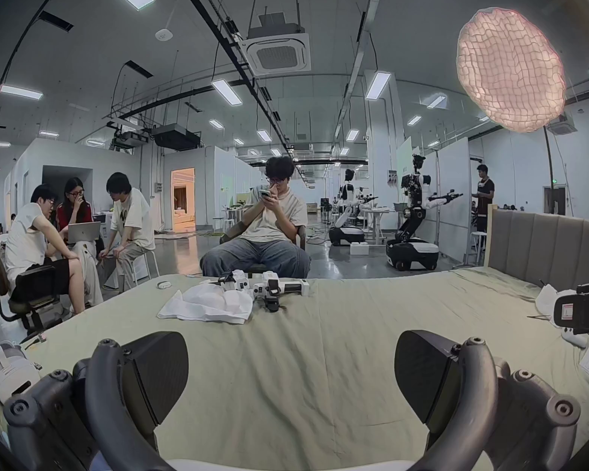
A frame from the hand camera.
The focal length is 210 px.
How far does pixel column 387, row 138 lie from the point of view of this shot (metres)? about 5.37 meters
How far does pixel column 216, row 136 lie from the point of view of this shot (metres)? about 7.09 meters
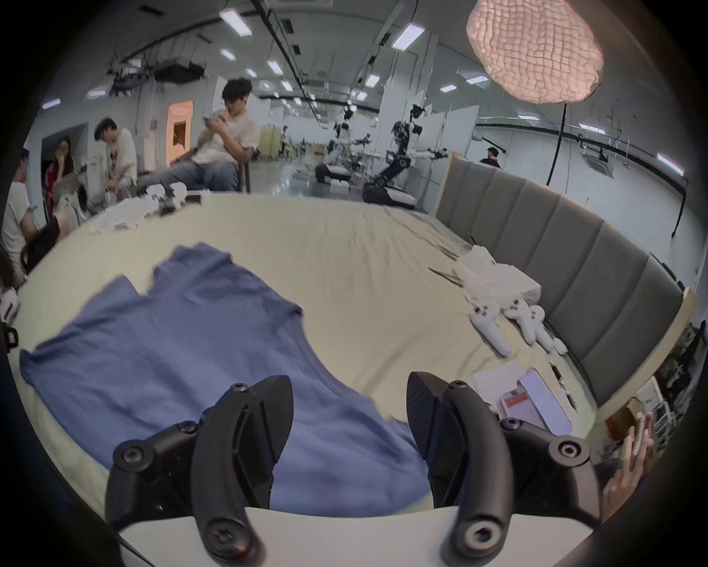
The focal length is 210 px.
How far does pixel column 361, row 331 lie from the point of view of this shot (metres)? about 0.33 meters
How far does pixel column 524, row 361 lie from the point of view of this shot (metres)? about 0.32 meters
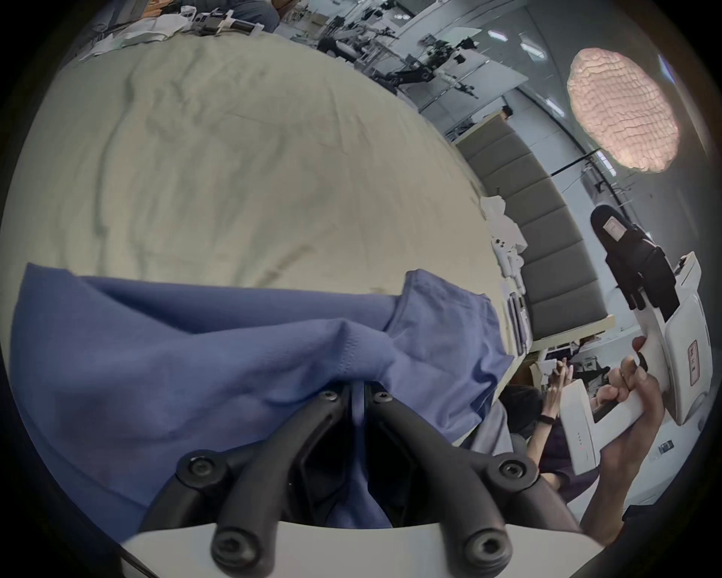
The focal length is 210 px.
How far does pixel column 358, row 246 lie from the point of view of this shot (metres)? about 0.19 meters
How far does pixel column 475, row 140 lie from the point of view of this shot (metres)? about 0.88 meters
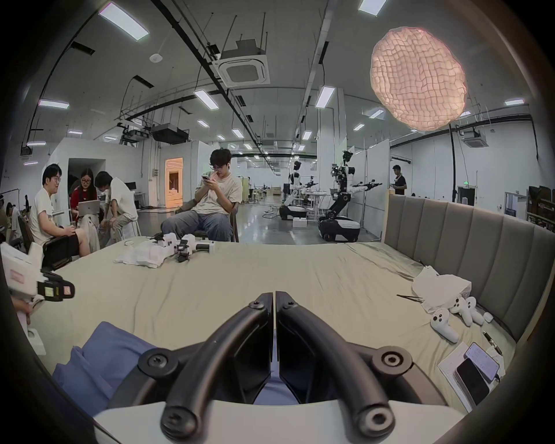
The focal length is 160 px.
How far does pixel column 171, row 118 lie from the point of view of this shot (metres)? about 5.16 meters
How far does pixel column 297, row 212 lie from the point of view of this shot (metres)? about 4.00 meters
